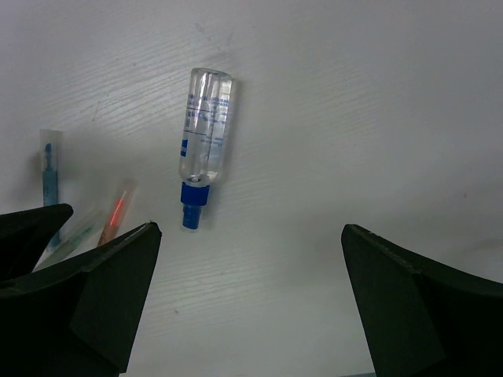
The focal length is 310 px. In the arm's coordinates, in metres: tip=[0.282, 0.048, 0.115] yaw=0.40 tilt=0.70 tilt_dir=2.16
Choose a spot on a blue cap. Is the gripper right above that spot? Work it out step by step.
Blue cap: at (194, 196)
Where the gripper would land: (272, 189)
Offset right in the picture ≈ -0.061 m
Offset up in the picture ≈ -0.003 m
Picture right, in the arm's axes = (cos(yaw), sin(yaw)) = (cos(0.40), sin(0.40)) = (0.921, 0.389)
Picture up, in the arm's axes = (-sin(yaw), cos(yaw)) = (-0.389, 0.921)
Move = offset right · picture right + offset up · picture up = -0.061 · (0.921, 0.389) + (-0.003) · (-0.389, 0.921) = (-0.055, -0.026) m
New position = tip + move = (0.282, 0.048) + (-0.055, -0.026) = (0.227, 0.022) m
Distance to move = √((-0.055)² + (-0.026)²) = 0.061 m
Lined up (within 0.02 m)? 0.061 ≥ 0.02, so no
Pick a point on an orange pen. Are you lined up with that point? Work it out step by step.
Orange pen: at (128, 186)
Where the gripper would land: (272, 189)
Offset right in the picture ≈ -0.132 m
Offset up in the picture ≈ 0.001 m
Picture right, in the arm's axes = (cos(yaw), sin(yaw)) = (cos(0.40), sin(0.40)) = (0.921, 0.389)
Picture up, in the arm's axes = (-sin(yaw), cos(yaw)) = (-0.389, 0.921)
Move = offset right · picture right + offset up · picture up = -0.132 · (0.921, 0.389) + 0.001 · (-0.389, 0.921) = (-0.122, -0.050) m
New position = tip + move = (0.282, 0.048) + (-0.122, -0.050) = (0.160, -0.002) m
Distance to move = √((-0.122)² + (-0.050)²) = 0.132 m
Lined up (within 0.02 m)? 0.132 ≥ 0.02, so no
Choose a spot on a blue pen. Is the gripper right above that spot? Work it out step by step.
Blue pen: at (49, 137)
Where the gripper would land: (272, 189)
Offset right in the picture ≈ -0.209 m
Offset up in the picture ≈ 0.045 m
Picture right, in the arm's axes = (cos(yaw), sin(yaw)) = (cos(0.40), sin(0.40)) = (0.921, 0.389)
Picture up, in the arm's axes = (-sin(yaw), cos(yaw)) = (-0.389, 0.921)
Move = offset right · picture right + offset up · picture up = -0.209 · (0.921, 0.389) + 0.045 · (-0.389, 0.921) = (-0.210, -0.040) m
New position = tip + move = (0.282, 0.048) + (-0.210, -0.040) = (0.072, 0.008) m
Distance to move = √((-0.210)² + (-0.040)²) = 0.214 m
Lined up (within 0.02 m)? 0.214 ≥ 0.02, so no
